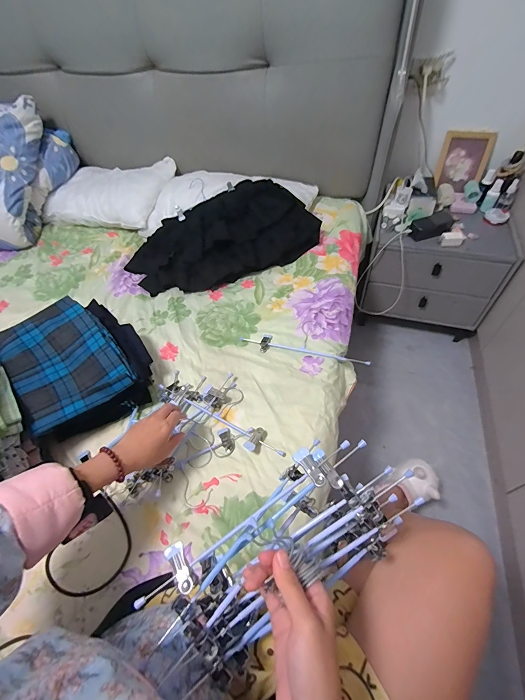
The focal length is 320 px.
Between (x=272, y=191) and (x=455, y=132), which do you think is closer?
(x=272, y=191)

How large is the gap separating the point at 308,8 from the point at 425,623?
4.049ft

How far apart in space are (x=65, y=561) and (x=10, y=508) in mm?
225

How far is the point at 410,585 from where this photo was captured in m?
0.373

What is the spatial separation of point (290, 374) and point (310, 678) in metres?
0.501

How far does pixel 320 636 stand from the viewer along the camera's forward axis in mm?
254

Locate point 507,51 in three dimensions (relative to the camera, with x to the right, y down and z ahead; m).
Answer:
(0.695, -0.846, 0.916)

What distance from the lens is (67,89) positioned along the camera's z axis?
102.3cm

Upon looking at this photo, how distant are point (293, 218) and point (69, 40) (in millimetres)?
964

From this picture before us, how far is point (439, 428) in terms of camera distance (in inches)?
41.44

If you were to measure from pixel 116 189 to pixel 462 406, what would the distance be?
1.379 meters

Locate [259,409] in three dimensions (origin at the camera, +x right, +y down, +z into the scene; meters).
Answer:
(-0.006, 0.123, 0.661)

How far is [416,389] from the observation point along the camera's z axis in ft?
3.778

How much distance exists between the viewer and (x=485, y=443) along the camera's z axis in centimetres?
102.7

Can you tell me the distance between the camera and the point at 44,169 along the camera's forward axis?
3.506ft

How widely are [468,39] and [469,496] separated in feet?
4.290

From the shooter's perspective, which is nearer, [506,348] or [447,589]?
[447,589]

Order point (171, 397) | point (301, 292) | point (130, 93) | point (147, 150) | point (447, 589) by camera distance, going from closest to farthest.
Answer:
point (447, 589) < point (171, 397) < point (301, 292) < point (130, 93) < point (147, 150)

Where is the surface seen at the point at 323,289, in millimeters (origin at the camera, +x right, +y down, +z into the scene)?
(162, -162, 861)

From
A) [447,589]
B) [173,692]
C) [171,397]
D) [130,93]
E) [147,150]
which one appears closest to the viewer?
[173,692]

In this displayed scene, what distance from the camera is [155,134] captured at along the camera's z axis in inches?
42.21

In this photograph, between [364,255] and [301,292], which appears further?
[364,255]

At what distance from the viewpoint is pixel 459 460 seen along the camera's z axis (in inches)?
39.08
